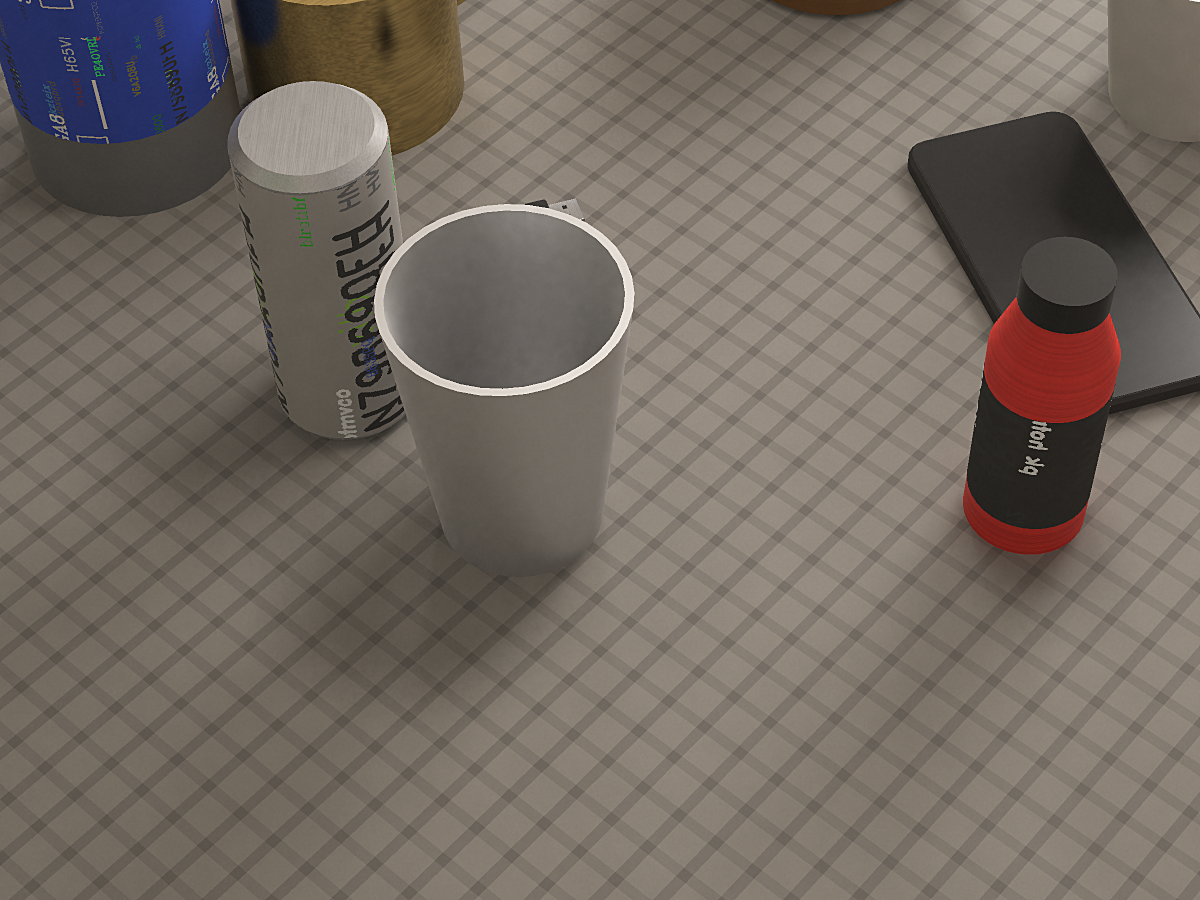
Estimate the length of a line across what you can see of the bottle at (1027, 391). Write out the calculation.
True span ≈ 4.2 cm
Edges: (981, 381), (1109, 409)
Apparent span = √((1109 - 981)² + (409 - 381)²) = 131 px
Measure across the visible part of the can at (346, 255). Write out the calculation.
True span ≈ 5.1 cm
Edges: (253, 275), (400, 245)
Apparent span = √((400 - 253)² + (275 - 245)²) = 150 px
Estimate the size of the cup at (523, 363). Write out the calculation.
True span ≈ 12.9 cm
Edges: (474, 208), (584, 551)
Apparent span = √((584 - 474)² + (551 - 208)²) = 360 px
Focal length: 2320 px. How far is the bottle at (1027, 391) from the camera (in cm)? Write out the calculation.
Distance = focal length · true span / apparent span = 2320 · 4.2 / 131 = 74.4 cm
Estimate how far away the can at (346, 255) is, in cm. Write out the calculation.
Distance = focal length · true span / apparent span = 2320 · 5.1 / 150 = 78.9 cm
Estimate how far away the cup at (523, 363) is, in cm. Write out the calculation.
Distance = focal length · true span / apparent span = 2320 · 12.9 / 360 = 83.1 cm
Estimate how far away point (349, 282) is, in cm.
78.4
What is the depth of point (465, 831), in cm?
74.7
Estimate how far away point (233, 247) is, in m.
0.92
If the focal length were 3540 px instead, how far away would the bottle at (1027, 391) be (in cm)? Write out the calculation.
Distance = focal length · true span / apparent span = 3540 · 4.2 / 131 = 113.5 cm
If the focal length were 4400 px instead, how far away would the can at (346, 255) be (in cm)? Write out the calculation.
Distance = focal length · true span / apparent span = 4400 · 5.1 / 150 = 149.6 cm
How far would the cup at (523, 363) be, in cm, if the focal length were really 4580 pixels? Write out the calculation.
Distance = focal length · true span / apparent span = 4580 · 12.9 / 360 = 164.1 cm
